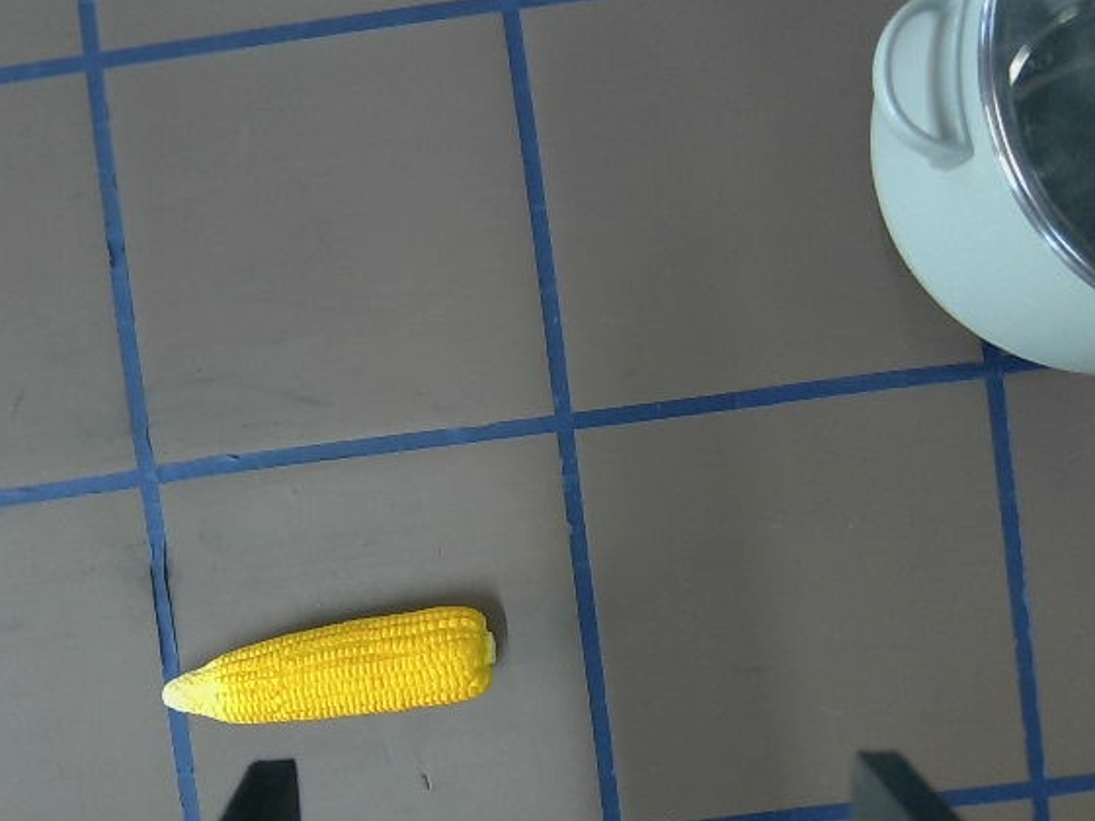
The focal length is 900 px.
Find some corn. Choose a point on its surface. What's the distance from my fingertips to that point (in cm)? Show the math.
Where the fingertips would meet: at (567, 777), depth ≈ 16.0 cm
Corn: at (424, 656), depth ≈ 46.8 cm
Forward = object depth − fingertip depth = 46.8 − 16.0 = 30.8 cm
Right of the fingertips ≈ -5.1 cm
Down from the fingertips ≈ 4.9 cm
Distance = √(forward² + right² + down²) = √(30.8² + (-5.1)² + 4.9²) = 31.6 cm
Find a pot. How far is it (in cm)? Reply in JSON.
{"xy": [992, 137], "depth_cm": 36.4}
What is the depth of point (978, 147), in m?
0.372
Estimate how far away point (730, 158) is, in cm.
50.3
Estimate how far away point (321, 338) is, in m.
0.513
